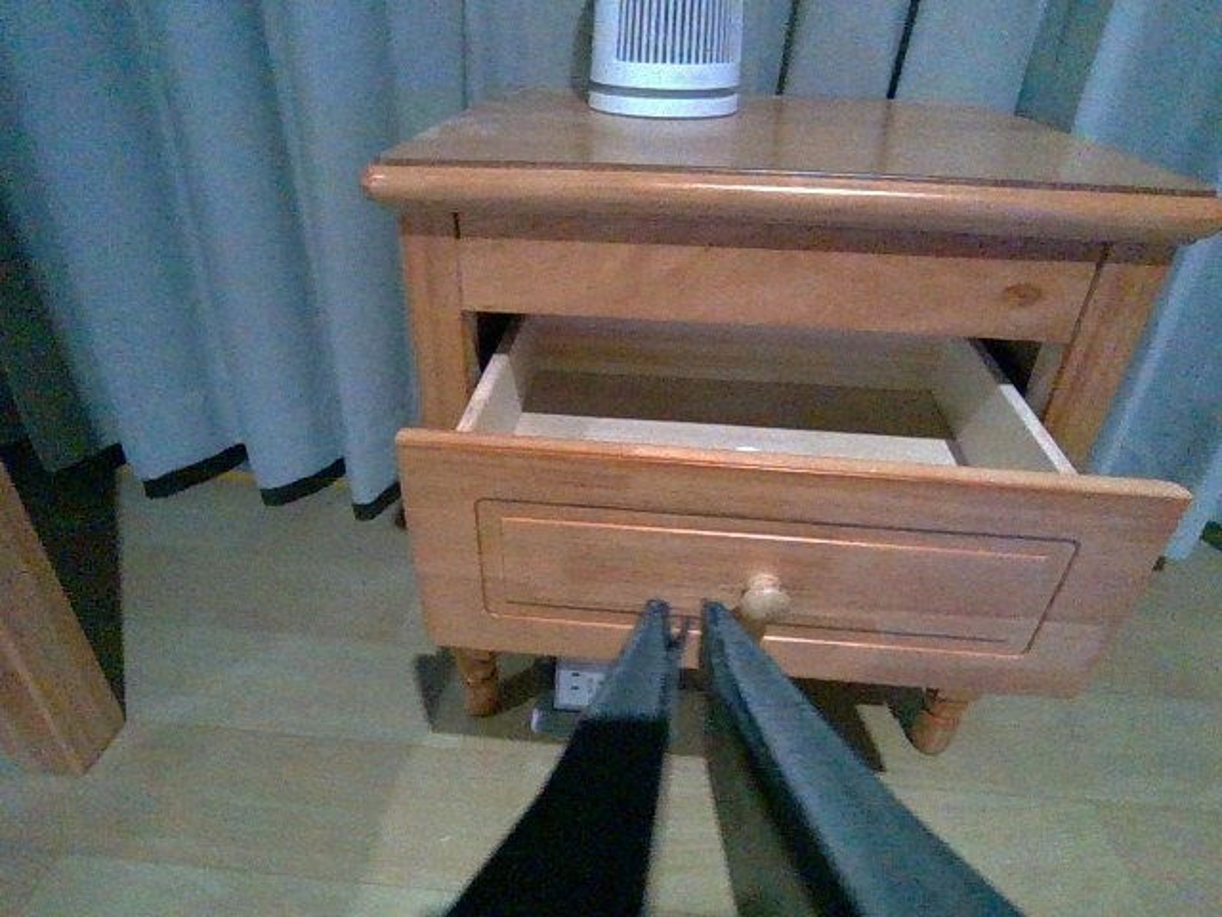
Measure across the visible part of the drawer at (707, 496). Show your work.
True size ~ 37.3 cm
Edges: (403, 476), (1173, 527)
Apparent size = sqrt((1173 - 403)**2 + (527 - 476)**2) = 772 px
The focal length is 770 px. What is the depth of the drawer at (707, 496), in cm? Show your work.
Depth = focal length * true size / apparent size = 770 * 37.3 / 772 = 37.2 cm
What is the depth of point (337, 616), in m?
0.823
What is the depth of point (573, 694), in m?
0.704
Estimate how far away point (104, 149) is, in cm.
77.0
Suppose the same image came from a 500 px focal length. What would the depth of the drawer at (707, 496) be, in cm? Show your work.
Depth = focal length * true size / apparent size = 500 * 37.3 / 772 = 24.2 cm
